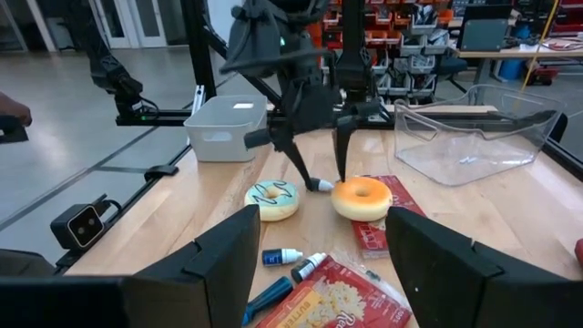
where's the donut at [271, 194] relative to the fingertips? xyz in cm, axes x right, y down, z forward
(-4.2, 2.4, 33.2)
Tell me the x, y, z offset in cm from the gripper's fingertips to the small bottle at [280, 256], along camera axes x right, y down, z forward.
(-2.6, 9.0, 24.5)
